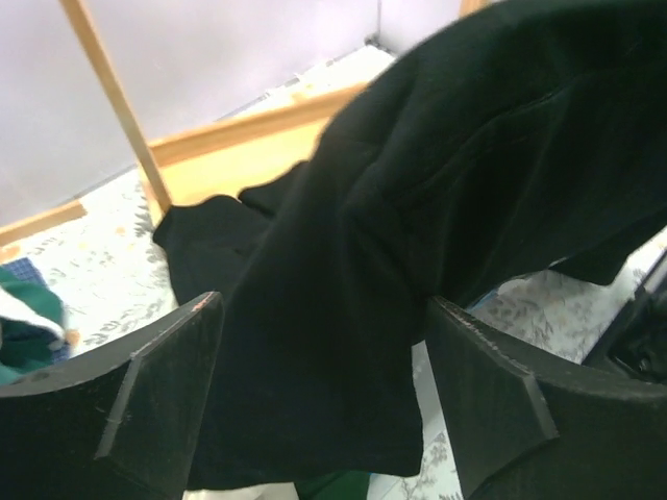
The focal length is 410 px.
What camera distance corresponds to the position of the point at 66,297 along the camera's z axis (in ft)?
1.865

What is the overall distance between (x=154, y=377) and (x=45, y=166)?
0.705 m

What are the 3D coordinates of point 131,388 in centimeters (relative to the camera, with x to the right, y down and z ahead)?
(-3.9, 2.7, 8.2)

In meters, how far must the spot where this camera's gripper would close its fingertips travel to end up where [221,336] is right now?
0.042

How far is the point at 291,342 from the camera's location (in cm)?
14.8

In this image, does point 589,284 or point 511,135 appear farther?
point 589,284

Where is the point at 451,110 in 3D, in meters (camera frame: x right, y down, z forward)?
(0.030, -0.034, 0.097)

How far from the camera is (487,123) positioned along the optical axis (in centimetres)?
9.9

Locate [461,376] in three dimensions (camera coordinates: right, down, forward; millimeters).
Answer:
(37, 33, 110)

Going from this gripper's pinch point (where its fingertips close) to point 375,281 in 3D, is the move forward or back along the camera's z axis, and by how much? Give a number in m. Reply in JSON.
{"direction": "back", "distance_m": 0.027}

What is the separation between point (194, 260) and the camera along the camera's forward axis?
0.499 metres

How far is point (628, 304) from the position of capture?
545 mm

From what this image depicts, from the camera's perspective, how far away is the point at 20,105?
574 mm

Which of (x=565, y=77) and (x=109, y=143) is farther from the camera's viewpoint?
(x=109, y=143)

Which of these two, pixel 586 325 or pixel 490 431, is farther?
pixel 586 325

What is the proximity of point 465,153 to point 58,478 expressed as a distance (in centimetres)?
10.5

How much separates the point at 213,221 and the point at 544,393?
1.667 feet

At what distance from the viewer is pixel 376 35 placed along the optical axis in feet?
3.221

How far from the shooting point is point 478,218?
12.1 centimetres

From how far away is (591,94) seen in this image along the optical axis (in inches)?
4.11

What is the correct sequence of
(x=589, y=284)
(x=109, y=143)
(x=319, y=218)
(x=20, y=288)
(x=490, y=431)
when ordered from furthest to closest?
(x=109, y=143), (x=589, y=284), (x=20, y=288), (x=319, y=218), (x=490, y=431)

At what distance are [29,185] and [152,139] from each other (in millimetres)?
212

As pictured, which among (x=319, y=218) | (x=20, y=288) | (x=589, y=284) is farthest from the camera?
(x=589, y=284)

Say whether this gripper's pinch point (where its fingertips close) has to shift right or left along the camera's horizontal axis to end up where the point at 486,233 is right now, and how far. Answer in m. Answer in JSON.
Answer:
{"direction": "right", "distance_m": 0.050}

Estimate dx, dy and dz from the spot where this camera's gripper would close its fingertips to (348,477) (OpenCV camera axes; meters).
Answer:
(0.020, 0.164, 0.180)

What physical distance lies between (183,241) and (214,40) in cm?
41.3

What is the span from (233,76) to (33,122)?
351 mm
